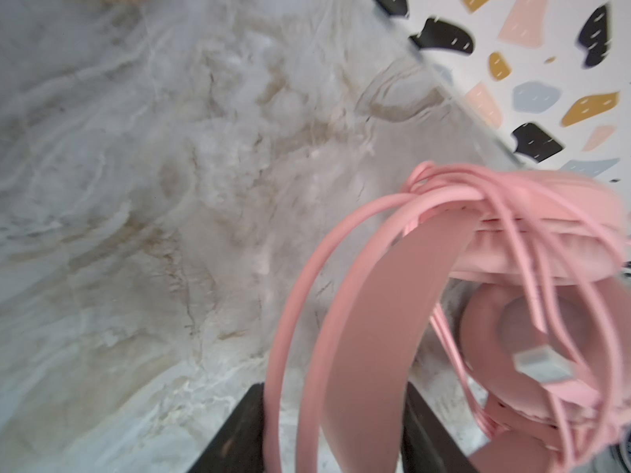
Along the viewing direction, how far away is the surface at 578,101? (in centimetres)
Around 23.1 cm.
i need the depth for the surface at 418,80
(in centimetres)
Around 21.5 cm.
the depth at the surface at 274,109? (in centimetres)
Around 16.1 cm.
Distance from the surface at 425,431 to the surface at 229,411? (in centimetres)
Around 10.5 cm.
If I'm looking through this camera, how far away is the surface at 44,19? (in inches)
Around 4.9 in.
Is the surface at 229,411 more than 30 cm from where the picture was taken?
No.
